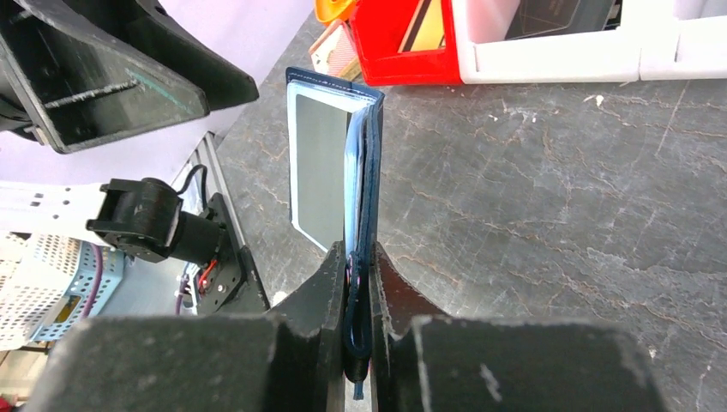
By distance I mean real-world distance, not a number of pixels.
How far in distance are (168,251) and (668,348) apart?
47.3 centimetres

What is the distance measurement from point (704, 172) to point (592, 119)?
70 millimetres

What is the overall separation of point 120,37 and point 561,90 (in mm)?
293

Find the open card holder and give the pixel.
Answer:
(372, 167)

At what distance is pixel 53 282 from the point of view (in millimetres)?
673

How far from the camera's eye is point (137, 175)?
0.71 meters

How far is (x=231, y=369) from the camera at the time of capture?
31mm

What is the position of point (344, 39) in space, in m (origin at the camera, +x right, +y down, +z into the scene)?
(-0.022, -0.211, 0.467)

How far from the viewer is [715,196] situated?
19.1 cm

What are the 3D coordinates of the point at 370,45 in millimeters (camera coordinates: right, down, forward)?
(9, -160, 367)

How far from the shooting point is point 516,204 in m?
0.26

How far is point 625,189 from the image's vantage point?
219mm

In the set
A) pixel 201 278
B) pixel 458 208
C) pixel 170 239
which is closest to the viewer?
pixel 458 208

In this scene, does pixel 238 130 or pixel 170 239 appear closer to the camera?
pixel 170 239

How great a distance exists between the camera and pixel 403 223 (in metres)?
0.32

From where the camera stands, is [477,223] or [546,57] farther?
[477,223]

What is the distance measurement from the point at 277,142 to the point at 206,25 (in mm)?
267

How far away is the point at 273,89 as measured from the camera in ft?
1.98
